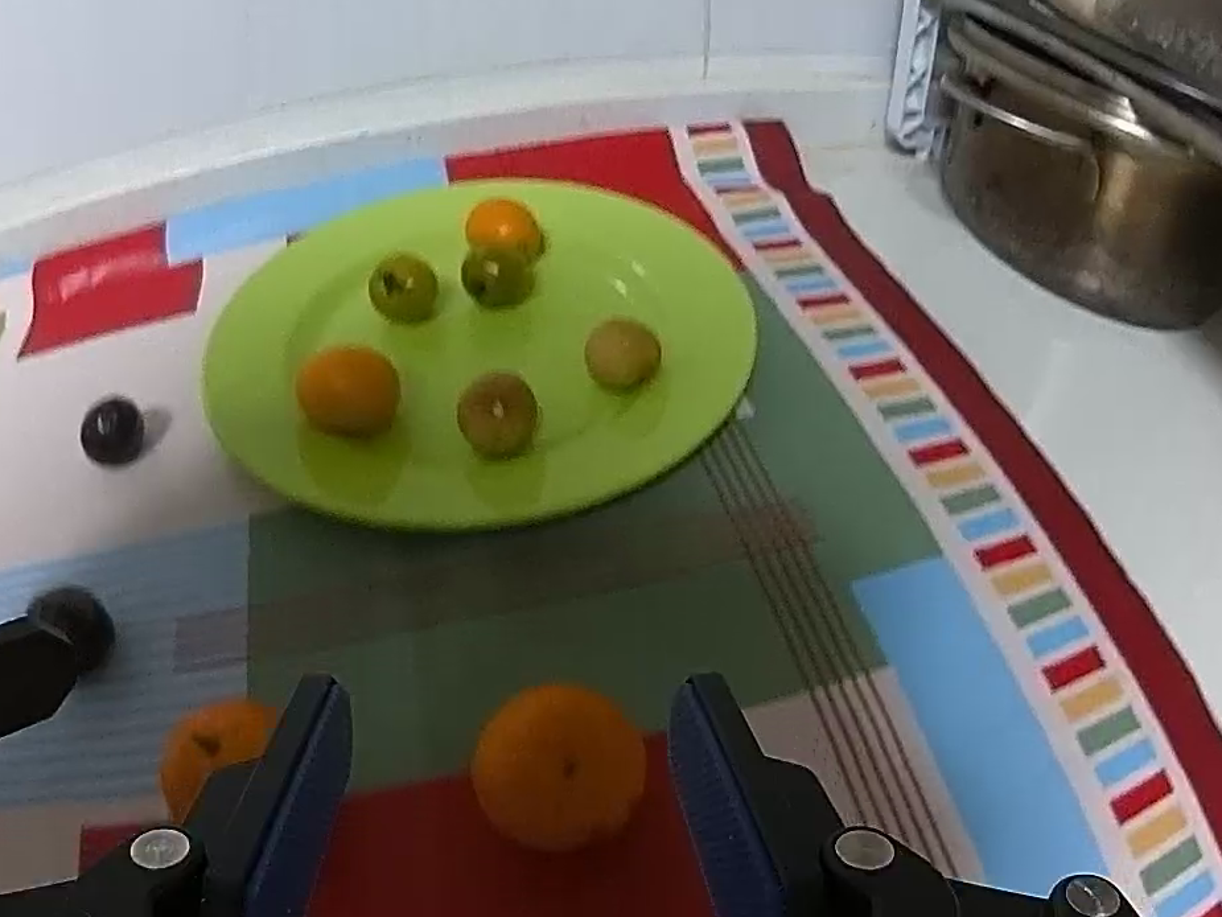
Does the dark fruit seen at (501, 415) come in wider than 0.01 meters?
Yes.
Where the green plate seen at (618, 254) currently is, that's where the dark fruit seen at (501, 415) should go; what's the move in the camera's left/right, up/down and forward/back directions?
0.051 meters to the right, 0.079 meters up and 0.086 meters forward.
